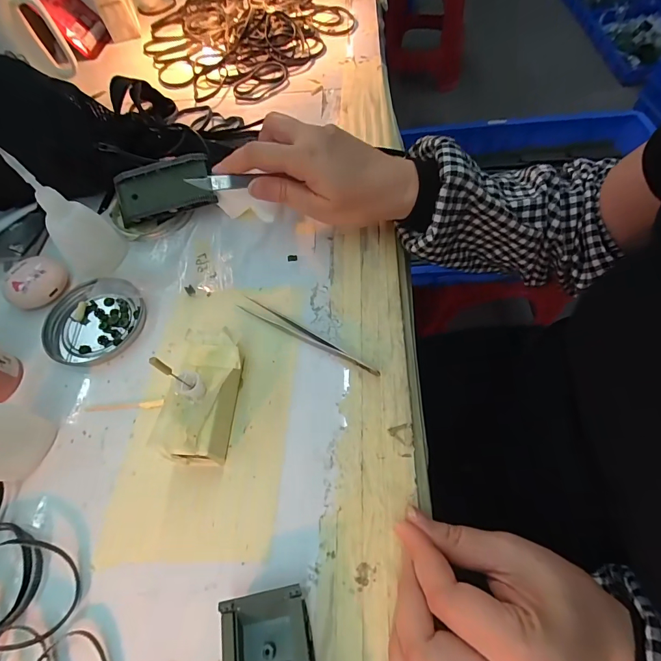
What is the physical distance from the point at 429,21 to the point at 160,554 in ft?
7.599

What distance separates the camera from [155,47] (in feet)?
1.722

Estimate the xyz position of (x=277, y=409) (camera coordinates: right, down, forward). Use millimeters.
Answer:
(-37, 55, 261)

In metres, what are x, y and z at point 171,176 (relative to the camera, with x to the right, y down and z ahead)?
(-0.146, -0.142, 0.333)

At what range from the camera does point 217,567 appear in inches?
8.65

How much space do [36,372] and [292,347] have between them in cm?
20.3

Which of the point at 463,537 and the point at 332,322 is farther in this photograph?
the point at 332,322

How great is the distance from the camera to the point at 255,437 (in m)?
0.252

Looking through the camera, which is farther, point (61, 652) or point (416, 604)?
point (61, 652)

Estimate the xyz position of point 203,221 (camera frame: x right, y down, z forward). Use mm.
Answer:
(-119, -103, 342)

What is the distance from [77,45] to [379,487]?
71.6 cm

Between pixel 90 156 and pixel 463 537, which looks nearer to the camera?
pixel 463 537

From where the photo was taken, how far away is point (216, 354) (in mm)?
245

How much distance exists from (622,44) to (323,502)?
2.452m

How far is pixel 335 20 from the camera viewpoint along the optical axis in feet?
1.707

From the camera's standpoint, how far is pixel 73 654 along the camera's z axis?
204 mm

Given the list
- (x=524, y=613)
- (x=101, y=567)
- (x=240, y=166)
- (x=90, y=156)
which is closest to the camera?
(x=524, y=613)

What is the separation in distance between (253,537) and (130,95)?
0.463 m

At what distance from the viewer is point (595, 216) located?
0.306 m

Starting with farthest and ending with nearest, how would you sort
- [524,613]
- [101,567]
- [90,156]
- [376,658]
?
1. [90,156]
2. [101,567]
3. [376,658]
4. [524,613]

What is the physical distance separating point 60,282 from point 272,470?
24.5 centimetres

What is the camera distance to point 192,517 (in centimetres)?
23.3

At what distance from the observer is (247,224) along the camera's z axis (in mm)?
343
